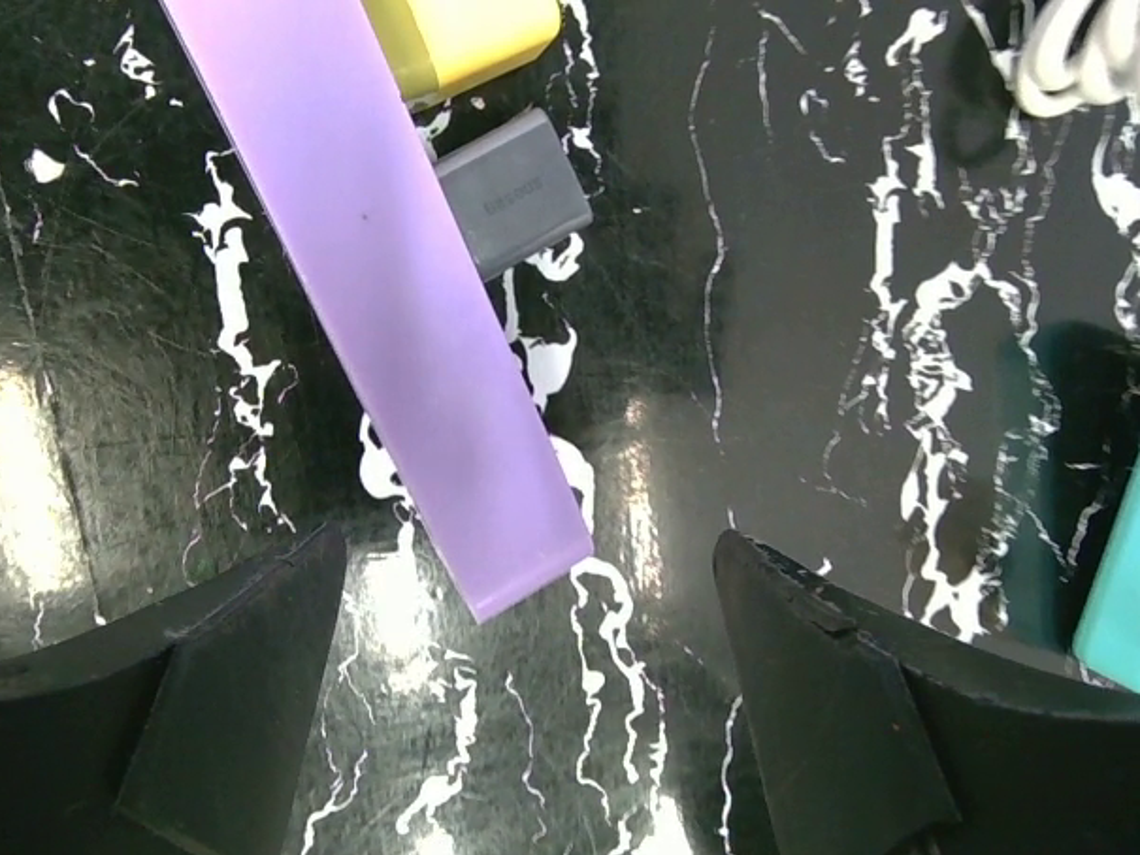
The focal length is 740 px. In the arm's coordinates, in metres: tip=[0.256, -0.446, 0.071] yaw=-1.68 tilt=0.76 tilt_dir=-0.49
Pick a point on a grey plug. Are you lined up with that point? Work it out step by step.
Grey plug: pixel (513, 185)
Going straight down, the gripper lands at: (521, 546)
Offset right in the image ≈ 0.006 m
Offset up in the image ≈ 0.077 m
Image right, in the arm's axes = (cos(yaw), sin(yaw)) = (cos(-1.68), sin(-1.68)) = (-0.109, -0.994)
Image up, in the arm's axes = (-sin(yaw), cos(yaw)) = (0.994, -0.109)
Move = offset right · image right + offset up · image up = 0.006 · (-0.109, -0.994) + 0.077 · (0.994, -0.109) = (0.076, -0.014) m
New position = tip + move = (0.256, -0.446) + (0.076, -0.014) = (0.332, -0.460) m
Length of the move = √(0.076² + (-0.014)²) = 0.077 m
Lined up (within 0.02 m)? 0.077 ≥ 0.02, so no
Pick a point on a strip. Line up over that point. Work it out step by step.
Strip: pixel (387, 283)
Going straight down, the gripper lands at: (521, 546)
Offset right in the image ≈ -0.026 m
Offset up in the image ≈ 0.053 m
Image right, in the arm's axes = (cos(yaw), sin(yaw)) = (cos(-1.68), sin(-1.68)) = (-0.109, -0.994)
Image up, in the arm's axes = (-sin(yaw), cos(yaw)) = (0.994, -0.109)
Move = offset right · image right + offset up · image up = -0.026 · (-0.109, -0.994) + 0.053 · (0.994, -0.109) = (0.056, 0.020) m
New position = tip + move = (0.256, -0.446) + (0.056, 0.020) = (0.312, -0.426) m
Length of the move = √(0.056² + 0.020²) = 0.059 m
Lined up before moving (within 0.02 m)? 0.059 ≥ 0.02, so no
